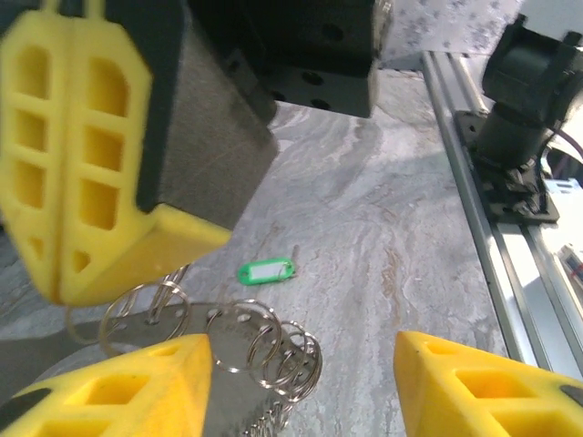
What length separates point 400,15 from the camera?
0.598 m

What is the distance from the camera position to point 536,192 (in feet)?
1.231

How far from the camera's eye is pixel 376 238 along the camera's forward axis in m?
0.341

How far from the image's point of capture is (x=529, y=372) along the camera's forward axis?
0.068m

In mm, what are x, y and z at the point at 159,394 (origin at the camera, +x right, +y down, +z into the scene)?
(-25, 32, 64)

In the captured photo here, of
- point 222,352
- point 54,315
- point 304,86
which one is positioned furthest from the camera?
point 54,315

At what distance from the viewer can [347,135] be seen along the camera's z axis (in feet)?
1.491

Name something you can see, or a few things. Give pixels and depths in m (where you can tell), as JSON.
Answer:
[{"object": "metal rail", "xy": [474, 183], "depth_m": 0.396}, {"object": "keyring", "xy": [264, 345]}]

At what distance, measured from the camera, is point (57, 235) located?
3.03 inches

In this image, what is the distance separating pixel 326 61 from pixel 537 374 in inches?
3.34

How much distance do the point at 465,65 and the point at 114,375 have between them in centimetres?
68.2

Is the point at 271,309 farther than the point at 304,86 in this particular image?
Yes

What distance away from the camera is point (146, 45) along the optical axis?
62mm

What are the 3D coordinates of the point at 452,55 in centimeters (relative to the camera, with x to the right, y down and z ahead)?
(27.7, -29.1, 62.8)

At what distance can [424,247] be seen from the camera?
1.094 feet

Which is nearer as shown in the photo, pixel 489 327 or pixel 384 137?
pixel 489 327

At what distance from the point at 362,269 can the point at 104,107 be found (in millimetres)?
272

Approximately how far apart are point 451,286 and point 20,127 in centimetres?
30.9
